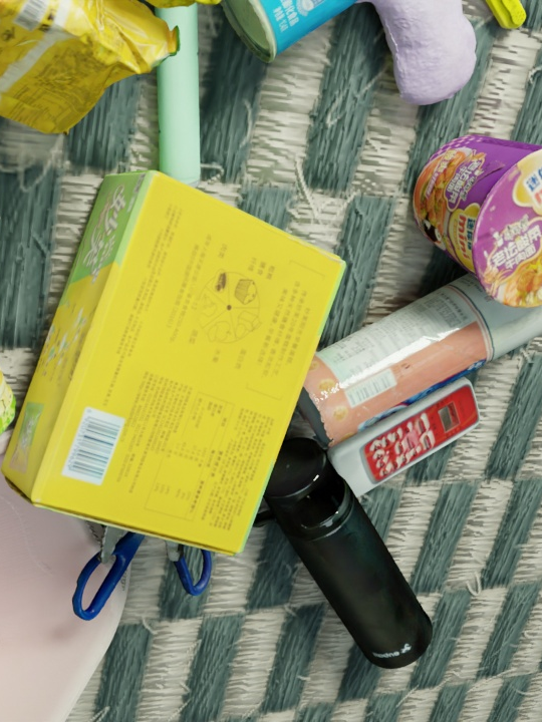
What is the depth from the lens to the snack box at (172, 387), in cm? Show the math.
Edges: (225, 202), (111, 526)
Real span parallel to the image plane: about 22.0 cm
Span in pixels = sqrt((225 - 111)^2 + (526 - 202)^2) = 343 px
Focal length: about 920 px
Distance from the camera = focal length * real span / span in pixels = 920 * 22.0 / 343 = 59.0 cm
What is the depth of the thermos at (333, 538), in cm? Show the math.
Edges: (281, 445), (422, 655)
Real span parallel to the image plane: about 21.2 cm
Span in pixels = sqrt((422 - 281)^2 + (655 - 445)^2) = 253 px
Distance from the camera = focal length * real span / span in pixels = 920 * 21.2 / 253 = 77.1 cm
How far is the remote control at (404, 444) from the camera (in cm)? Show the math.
Edges: (338, 473), (475, 400)
Real span parallel to the image plane: about 12.9 cm
Span in pixels = sqrt((475 - 338)^2 + (473 - 400)^2) = 155 px
Distance from the camera = focal length * real span / span in pixels = 920 * 12.9 / 155 = 76.6 cm
